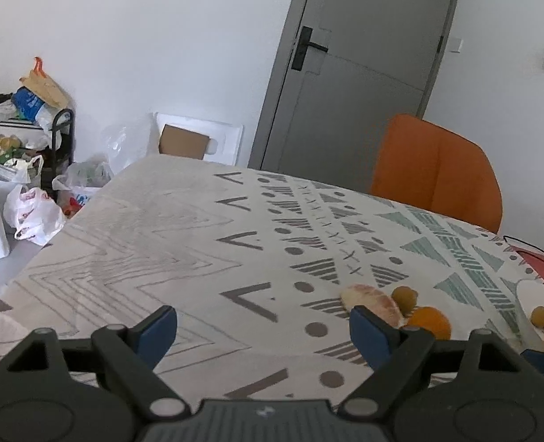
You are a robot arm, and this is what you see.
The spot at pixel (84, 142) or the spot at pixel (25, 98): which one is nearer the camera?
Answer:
The spot at pixel (25, 98)
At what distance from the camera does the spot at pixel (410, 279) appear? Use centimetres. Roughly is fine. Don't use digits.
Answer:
Thirty-four centimetres
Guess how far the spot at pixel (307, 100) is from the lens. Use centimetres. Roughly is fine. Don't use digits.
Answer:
One hundred sixty-three centimetres
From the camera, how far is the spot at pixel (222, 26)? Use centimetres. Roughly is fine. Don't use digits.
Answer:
One hundred forty-two centimetres
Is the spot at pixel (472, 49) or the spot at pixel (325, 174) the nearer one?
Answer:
The spot at pixel (472, 49)
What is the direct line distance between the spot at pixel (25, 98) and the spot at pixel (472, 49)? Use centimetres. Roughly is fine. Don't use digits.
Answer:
Two hundred twenty-six centimetres
